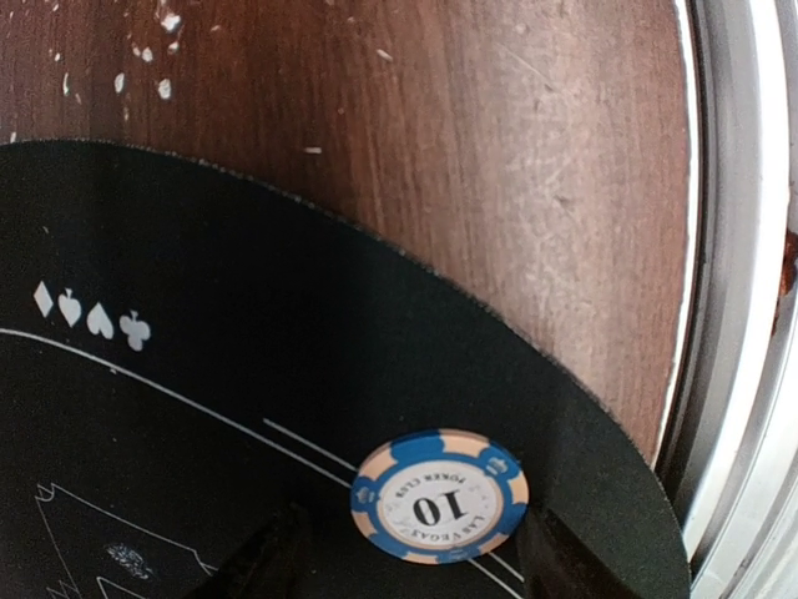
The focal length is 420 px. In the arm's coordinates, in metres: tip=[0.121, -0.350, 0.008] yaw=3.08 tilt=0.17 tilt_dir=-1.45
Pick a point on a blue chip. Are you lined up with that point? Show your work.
Blue chip: at (439, 497)
Going straight down, the gripper lands at: (415, 526)
Error right in the image ≈ 0.005 m
Error up in the image ≈ 0.013 m
Image right, in the arm's axes = (cos(yaw), sin(yaw)) = (cos(3.08), sin(3.08)) = (-0.998, 0.062)
Image up, in the arm's axes = (-sin(yaw), cos(yaw)) = (-0.062, -0.998)
Move = error right × image right + error up × image up = 0.005 × (-0.998, 0.062) + 0.013 × (-0.062, -0.998) = (-0.006, -0.013) m
Target = tip + move = (0.121, -0.350) + (-0.006, -0.013) = (0.115, -0.363) m
Distance to move = √((-0.006)² + (-0.013)²) = 0.014 m
Lined up (within 0.02 m)? 0.014 < 0.02, so yes
